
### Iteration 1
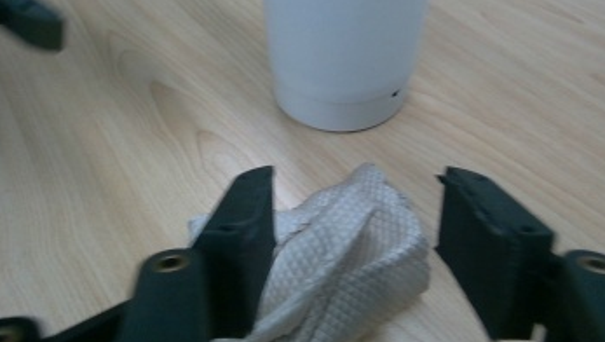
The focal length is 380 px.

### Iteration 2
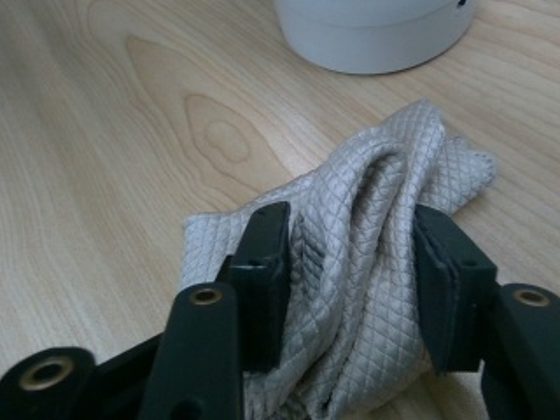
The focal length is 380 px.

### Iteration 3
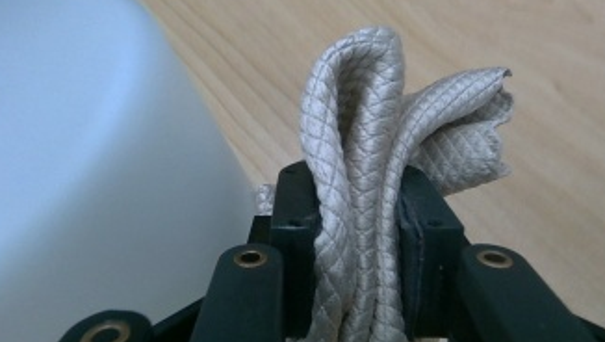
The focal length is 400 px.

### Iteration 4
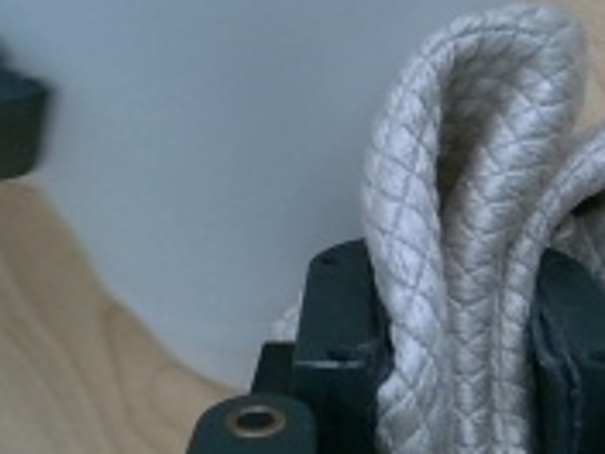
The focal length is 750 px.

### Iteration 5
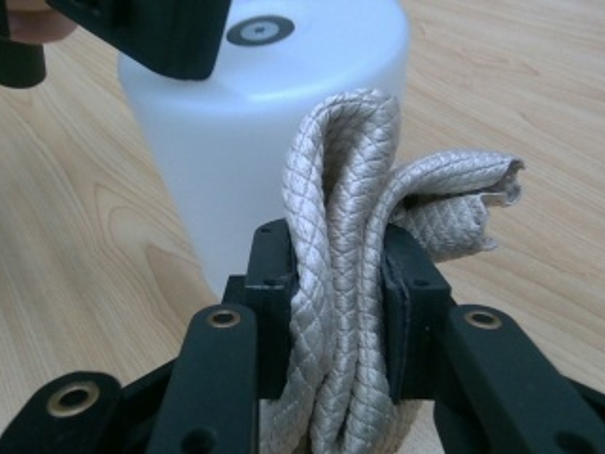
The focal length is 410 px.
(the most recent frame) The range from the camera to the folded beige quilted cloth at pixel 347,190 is 86 millimeters.
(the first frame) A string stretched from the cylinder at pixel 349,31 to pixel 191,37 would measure 150 millimeters.
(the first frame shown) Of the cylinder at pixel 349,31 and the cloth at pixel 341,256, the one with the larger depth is the cylinder.
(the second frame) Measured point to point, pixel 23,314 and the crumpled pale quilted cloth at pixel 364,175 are 126 millimeters apart.
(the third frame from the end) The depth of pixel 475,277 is 62 millimeters.
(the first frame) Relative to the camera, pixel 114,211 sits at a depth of 188 millimeters.
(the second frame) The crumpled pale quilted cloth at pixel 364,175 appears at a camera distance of 81 millimeters.
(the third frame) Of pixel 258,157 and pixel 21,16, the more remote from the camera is pixel 258,157.
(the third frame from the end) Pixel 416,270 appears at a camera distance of 75 millimeters.
